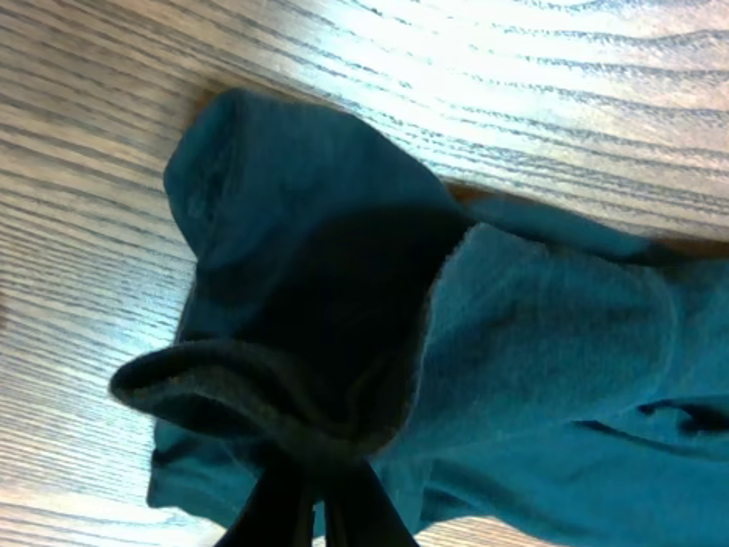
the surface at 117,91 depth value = 0.154 meters
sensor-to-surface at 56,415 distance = 0.199 meters
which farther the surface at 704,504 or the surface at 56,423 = the surface at 704,504
